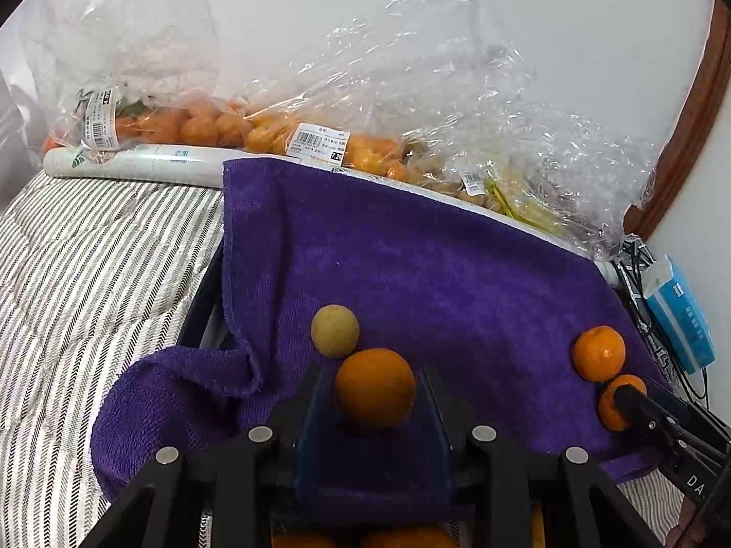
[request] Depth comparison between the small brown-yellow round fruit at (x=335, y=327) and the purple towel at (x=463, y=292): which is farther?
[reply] purple towel
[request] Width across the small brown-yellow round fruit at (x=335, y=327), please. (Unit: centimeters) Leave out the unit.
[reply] 2.3
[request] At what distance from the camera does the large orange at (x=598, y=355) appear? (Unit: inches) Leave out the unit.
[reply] 7.1
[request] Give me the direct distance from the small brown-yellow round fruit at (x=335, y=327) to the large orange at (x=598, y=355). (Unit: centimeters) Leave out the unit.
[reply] 18.5
